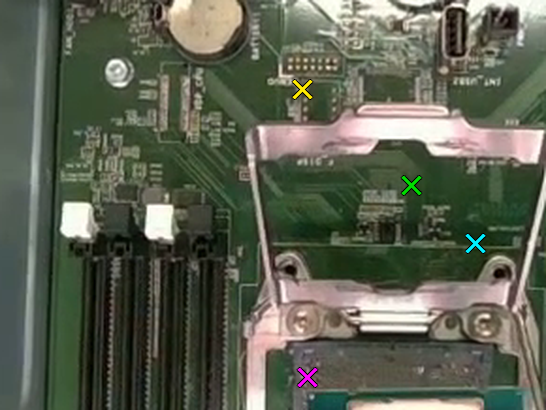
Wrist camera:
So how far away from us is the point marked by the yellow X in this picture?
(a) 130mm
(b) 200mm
b

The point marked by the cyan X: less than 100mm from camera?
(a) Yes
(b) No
b

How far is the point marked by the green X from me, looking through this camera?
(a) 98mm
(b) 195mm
b

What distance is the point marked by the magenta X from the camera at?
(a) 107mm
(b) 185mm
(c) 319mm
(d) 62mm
b

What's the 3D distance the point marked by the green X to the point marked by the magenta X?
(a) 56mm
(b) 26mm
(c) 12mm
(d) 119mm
a

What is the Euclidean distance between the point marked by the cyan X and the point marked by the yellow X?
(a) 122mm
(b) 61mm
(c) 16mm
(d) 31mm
b

